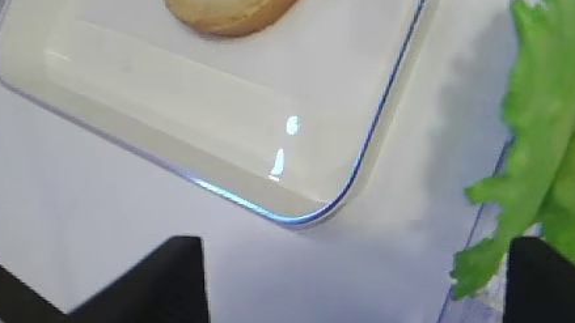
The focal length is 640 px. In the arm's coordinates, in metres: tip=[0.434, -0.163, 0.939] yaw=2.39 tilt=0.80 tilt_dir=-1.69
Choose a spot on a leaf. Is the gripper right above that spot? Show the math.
Leaf: pixel (565, 33)
Spot straight below the gripper: (538, 281)
Gap right in the image ≈ 0.037 m
Gap up in the image ≈ 0.048 m
Image right, in the arm's axes = (cos(yaw), sin(yaw)) = (cos(2.39), sin(2.39)) = (-0.731, 0.683)
Image up, in the arm's axes = (-sin(yaw), cos(yaw)) = (-0.683, -0.731)
Move = gap right * image right + gap up * image up = 0.037 * (-0.731, 0.683) + 0.048 * (-0.683, -0.731) = (-0.060, -0.010) m
New position = tip + move = (0.434, -0.163) + (-0.060, -0.010) = (0.374, -0.173) m
Length of the move = sqrt((-0.060)^2 + (-0.010)^2) = 0.061 m
Lined up (within 0.02 m)? 0.061 >= 0.02, so no
